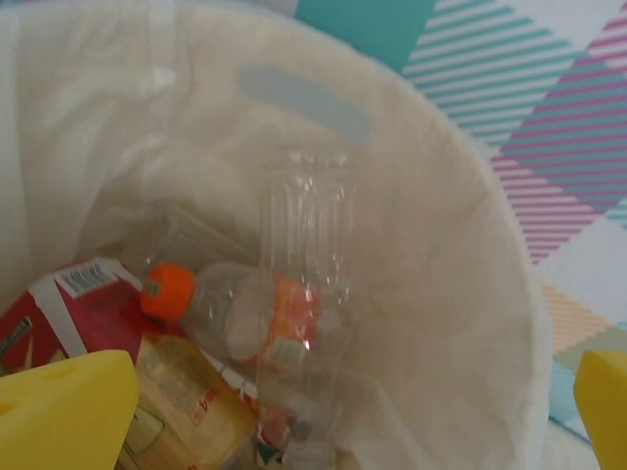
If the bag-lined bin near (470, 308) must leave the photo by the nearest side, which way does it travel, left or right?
right

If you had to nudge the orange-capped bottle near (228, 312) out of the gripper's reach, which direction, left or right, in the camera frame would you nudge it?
left

